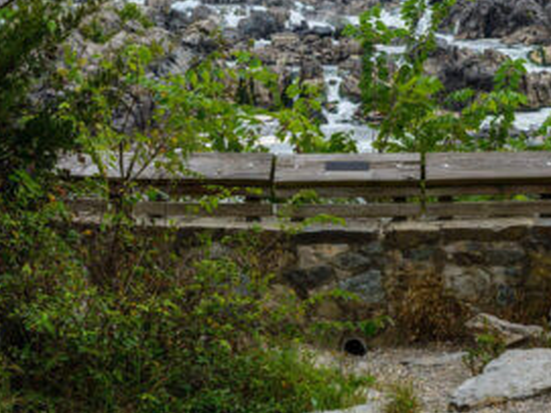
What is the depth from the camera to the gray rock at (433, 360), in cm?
559.4
